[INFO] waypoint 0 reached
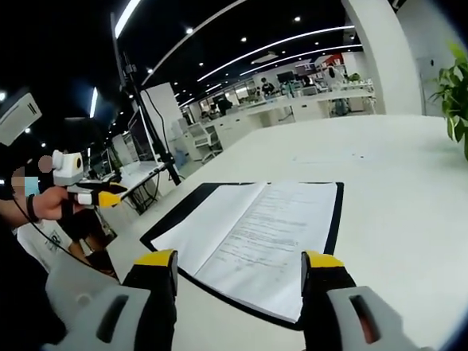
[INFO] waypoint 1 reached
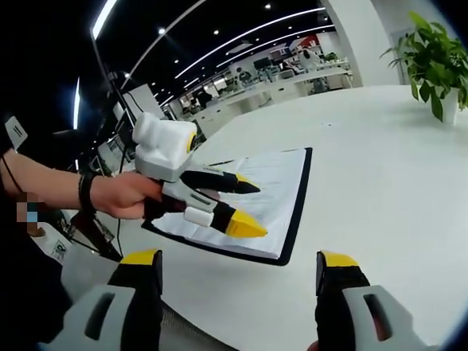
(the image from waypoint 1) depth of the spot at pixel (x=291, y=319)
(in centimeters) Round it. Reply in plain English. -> That's 13cm.
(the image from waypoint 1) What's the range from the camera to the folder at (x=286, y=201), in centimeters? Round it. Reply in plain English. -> 29cm, roughly.
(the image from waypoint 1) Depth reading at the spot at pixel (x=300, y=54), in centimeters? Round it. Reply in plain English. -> It's 329cm away.
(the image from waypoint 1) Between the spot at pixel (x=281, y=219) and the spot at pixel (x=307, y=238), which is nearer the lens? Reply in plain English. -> It's the spot at pixel (x=307, y=238).
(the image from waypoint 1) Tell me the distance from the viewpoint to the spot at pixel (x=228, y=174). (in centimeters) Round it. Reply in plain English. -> I'd estimate 27cm.
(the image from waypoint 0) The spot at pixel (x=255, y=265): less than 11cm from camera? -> No
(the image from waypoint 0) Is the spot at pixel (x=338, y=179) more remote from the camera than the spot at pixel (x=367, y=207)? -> Yes
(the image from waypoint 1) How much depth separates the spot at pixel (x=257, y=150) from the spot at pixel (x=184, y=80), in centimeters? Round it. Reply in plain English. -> 443cm farther.
